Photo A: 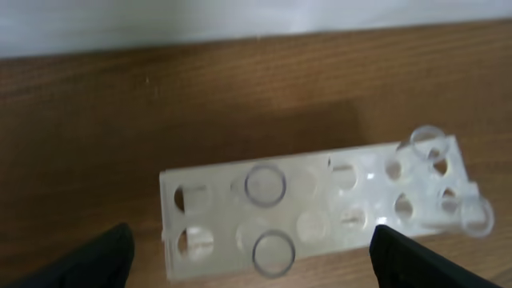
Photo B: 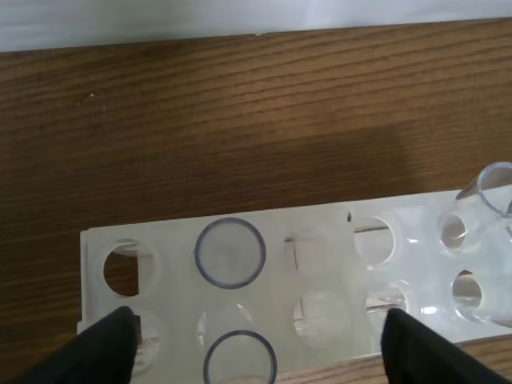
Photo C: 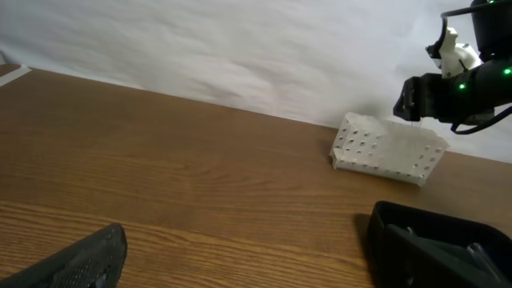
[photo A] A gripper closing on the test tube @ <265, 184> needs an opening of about 1.0 inches.
